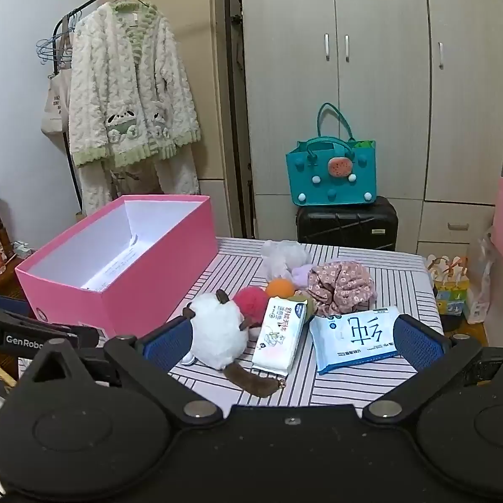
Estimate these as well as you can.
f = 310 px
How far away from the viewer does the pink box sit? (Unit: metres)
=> 0.584 metres.
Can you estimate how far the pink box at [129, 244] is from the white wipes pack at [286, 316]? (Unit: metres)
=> 0.416 metres.
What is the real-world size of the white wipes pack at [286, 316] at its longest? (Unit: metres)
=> 0.083 metres.
